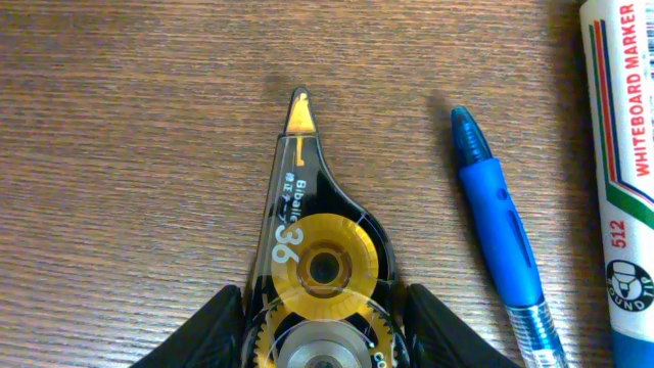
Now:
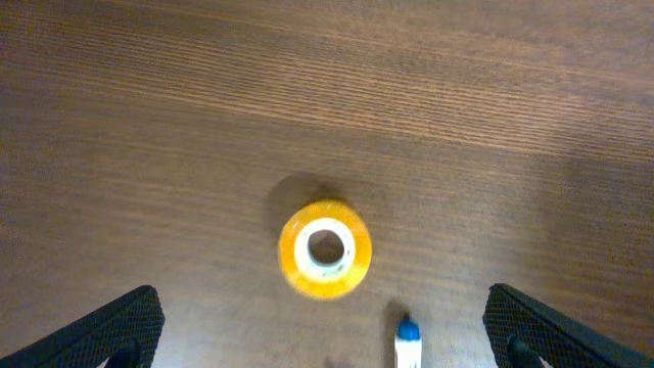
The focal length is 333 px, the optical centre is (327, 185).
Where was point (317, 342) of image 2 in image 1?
[410, 65]
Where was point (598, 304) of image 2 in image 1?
out of view
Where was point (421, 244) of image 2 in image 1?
out of view
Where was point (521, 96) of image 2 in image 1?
out of view
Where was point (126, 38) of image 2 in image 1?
out of view
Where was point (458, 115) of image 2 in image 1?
out of view
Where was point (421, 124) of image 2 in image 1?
out of view
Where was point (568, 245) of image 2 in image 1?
out of view
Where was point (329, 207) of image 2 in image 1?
out of view
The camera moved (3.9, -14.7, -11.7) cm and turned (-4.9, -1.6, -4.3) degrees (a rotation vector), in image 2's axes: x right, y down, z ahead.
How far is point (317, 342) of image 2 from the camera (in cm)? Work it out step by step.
Match in image 1: (410, 65)
Lens distortion: small
With the camera's turn undone = (410, 65) rotated by (4.9, 1.6, 4.3) degrees = (433, 38)
Parallax in y = 38 − 342 = -304 px
Pixels from centre = 38 − 185 = -147 px
Depth = (focal length × move down − pixels from centre × move ahead) / parallax = (333 × (-14.7) − (-147) × (-11.7)) / (-304) = (-4895.1 − 1719.9) / (-304) = -6615 / (-304) = 21.8 cm
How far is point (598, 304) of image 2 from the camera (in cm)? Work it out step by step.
Match in image 1: out of view, so can't triangulate
Estimated depth ≈ 20.2 cm
